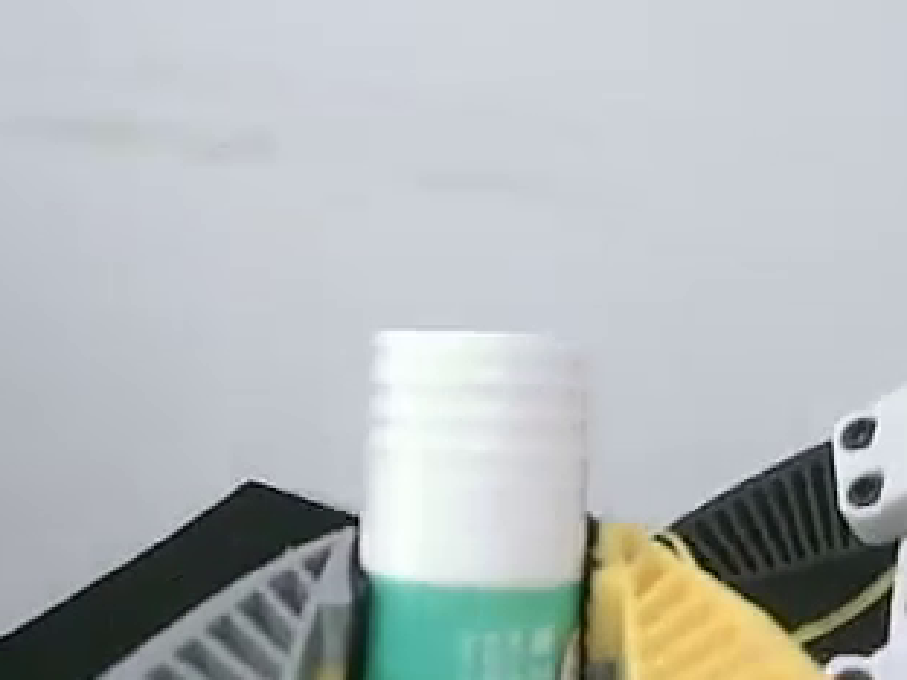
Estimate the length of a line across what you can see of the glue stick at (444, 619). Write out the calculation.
Actual size ≈ 1.8 cm
Endpoints: (366, 617), (575, 625)
Size in pixels = √((575 − 366)² + (625 − 617)²) = 209 px
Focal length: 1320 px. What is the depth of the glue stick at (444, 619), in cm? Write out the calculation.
Distance = focal length × actual size / size in pixels = 1320 × 1.8 / 209 = 11.4 cm
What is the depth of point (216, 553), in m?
0.738
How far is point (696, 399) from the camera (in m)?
0.817
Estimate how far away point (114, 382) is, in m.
1.038
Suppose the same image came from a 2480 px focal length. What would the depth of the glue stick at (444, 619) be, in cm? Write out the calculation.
Distance = focal length × actual size / size in pixels = 2480 × 1.8 / 209 = 21.4 cm
